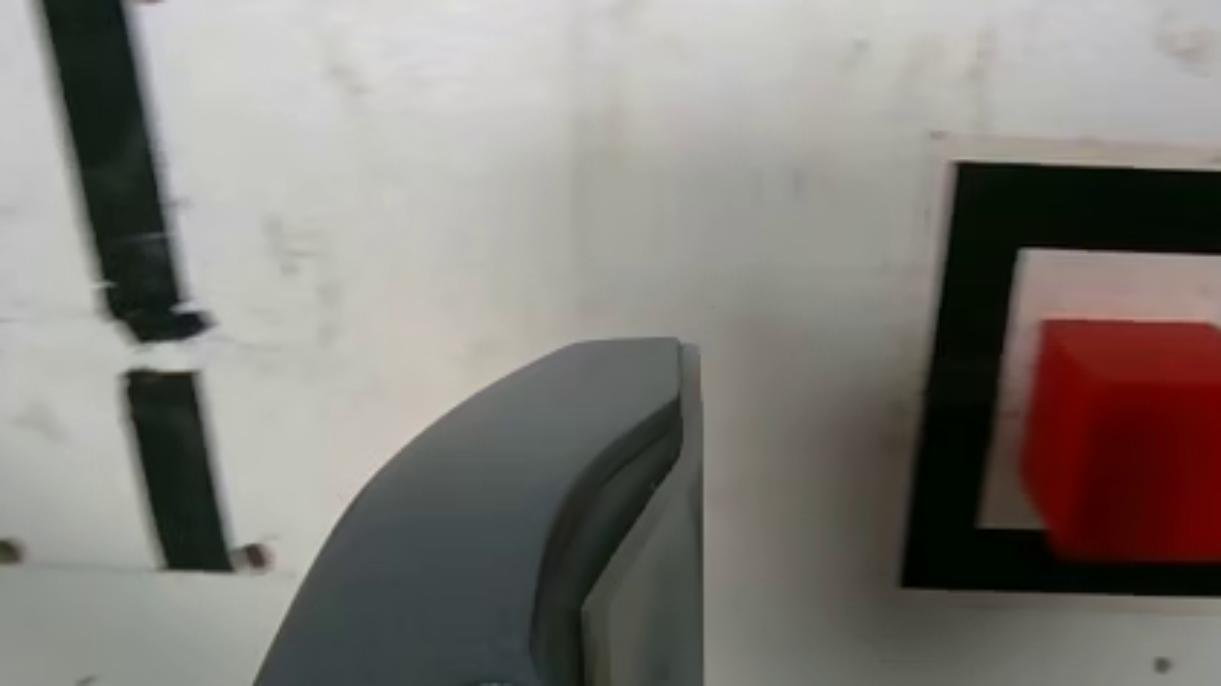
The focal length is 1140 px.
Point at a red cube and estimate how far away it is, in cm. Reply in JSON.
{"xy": [1155, 428], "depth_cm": 22.4}
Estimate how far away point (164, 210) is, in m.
0.251
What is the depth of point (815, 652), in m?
0.297
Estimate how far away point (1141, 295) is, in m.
0.250
